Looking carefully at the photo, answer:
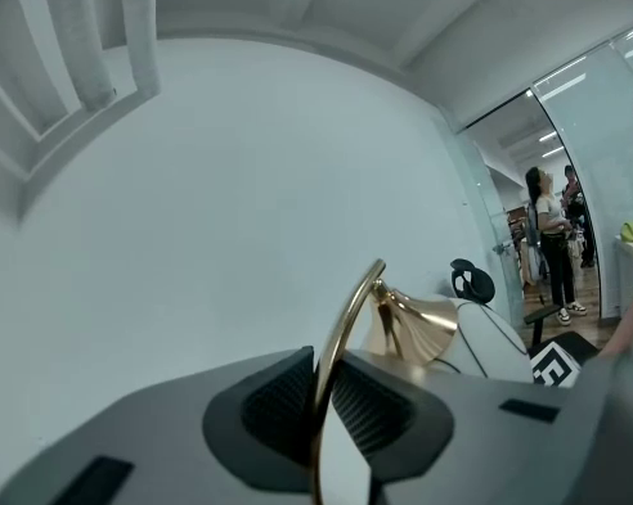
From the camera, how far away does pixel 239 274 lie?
52.0 cm

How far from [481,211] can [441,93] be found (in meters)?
1.444

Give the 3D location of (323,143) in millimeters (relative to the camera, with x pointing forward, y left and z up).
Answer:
(721, -28, 442)

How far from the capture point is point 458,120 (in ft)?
5.012

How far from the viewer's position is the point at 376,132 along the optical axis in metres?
0.879

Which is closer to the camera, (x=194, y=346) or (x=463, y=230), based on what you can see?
(x=194, y=346)

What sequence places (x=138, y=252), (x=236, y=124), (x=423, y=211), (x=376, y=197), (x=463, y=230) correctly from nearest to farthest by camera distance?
1. (x=138, y=252)
2. (x=236, y=124)
3. (x=376, y=197)
4. (x=423, y=211)
5. (x=463, y=230)

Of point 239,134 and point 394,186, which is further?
point 394,186

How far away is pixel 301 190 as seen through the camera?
643 millimetres

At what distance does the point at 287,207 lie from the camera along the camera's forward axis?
2.011 ft

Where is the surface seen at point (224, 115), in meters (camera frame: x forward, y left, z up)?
(0.565, 0.327, 0.488)

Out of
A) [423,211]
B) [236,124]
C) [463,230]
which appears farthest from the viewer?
[463,230]

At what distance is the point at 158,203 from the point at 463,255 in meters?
1.471

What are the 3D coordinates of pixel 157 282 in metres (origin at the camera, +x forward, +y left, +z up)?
(0.422, 0.413, -0.078)

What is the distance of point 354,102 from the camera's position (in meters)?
0.863

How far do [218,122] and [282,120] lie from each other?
24.2 cm

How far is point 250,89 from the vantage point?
624 millimetres

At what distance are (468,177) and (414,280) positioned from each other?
121.2 cm

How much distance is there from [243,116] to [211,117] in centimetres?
11.5

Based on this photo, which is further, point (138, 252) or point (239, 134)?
point (239, 134)

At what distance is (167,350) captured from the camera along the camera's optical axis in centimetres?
39.9

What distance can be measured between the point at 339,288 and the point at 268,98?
793 millimetres

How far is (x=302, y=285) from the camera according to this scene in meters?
0.589
